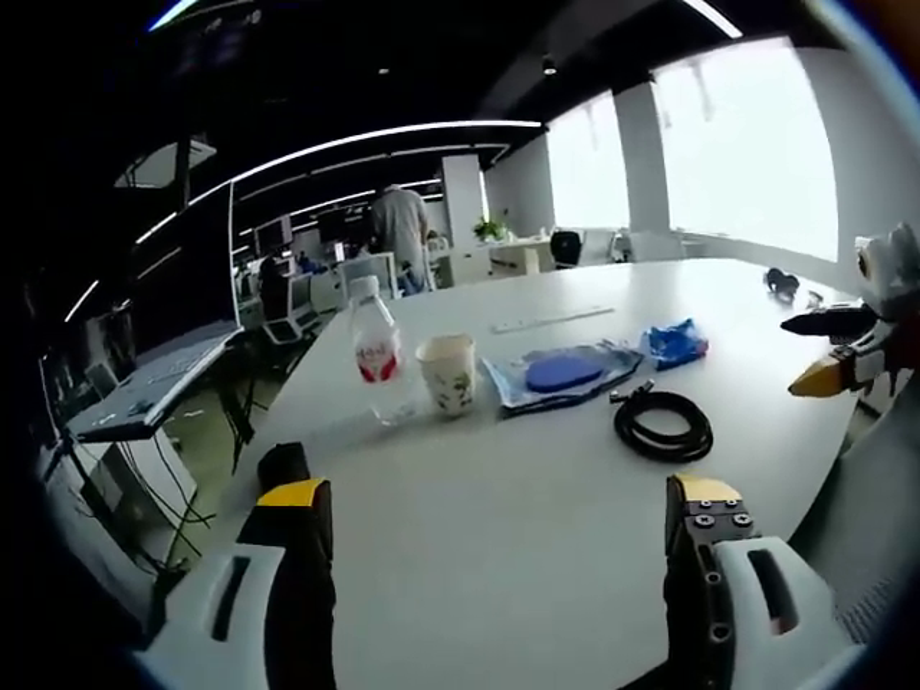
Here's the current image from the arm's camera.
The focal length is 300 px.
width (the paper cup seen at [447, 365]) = 59 mm
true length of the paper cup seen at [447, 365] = 98 mm
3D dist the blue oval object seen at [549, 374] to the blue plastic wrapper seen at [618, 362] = 104 mm
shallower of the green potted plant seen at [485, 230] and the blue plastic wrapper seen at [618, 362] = the blue plastic wrapper
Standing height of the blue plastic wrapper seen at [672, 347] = 38 mm
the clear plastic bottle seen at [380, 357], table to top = 165 mm
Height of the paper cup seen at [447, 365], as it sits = 81 mm
